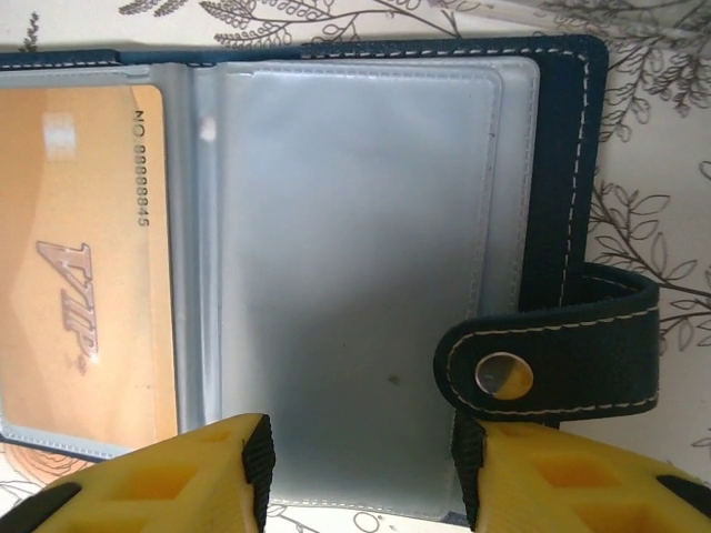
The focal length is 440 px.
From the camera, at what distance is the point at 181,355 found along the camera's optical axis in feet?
0.344

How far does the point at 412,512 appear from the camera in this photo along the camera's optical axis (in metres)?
0.103

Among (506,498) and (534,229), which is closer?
(506,498)

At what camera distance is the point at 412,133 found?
8.7 cm

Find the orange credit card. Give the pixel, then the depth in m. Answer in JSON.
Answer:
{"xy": [78, 278], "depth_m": 0.106}

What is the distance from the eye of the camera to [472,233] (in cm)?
8.8

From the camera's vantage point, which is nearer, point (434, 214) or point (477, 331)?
point (477, 331)

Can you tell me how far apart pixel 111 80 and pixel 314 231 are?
58 mm

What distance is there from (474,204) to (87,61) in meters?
0.094

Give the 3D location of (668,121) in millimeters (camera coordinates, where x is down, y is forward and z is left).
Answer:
(-27, 81, -58)

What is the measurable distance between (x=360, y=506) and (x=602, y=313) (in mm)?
76

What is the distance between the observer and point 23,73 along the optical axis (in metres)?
0.102

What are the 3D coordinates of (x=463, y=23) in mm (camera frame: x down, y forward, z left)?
(-48, 85, -21)

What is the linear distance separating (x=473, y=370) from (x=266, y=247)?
5.2 centimetres

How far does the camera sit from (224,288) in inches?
3.99

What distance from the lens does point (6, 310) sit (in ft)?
0.370

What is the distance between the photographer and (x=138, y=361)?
10.7 centimetres
